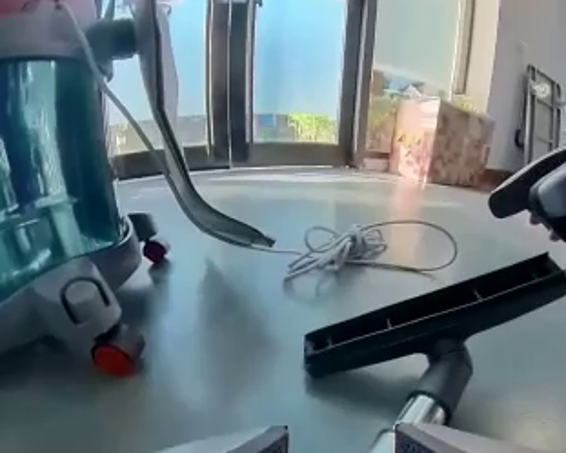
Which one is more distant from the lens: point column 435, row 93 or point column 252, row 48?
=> Point column 435, row 93
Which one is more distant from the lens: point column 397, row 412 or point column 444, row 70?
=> Point column 444, row 70
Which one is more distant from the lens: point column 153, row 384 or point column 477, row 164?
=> Point column 477, row 164
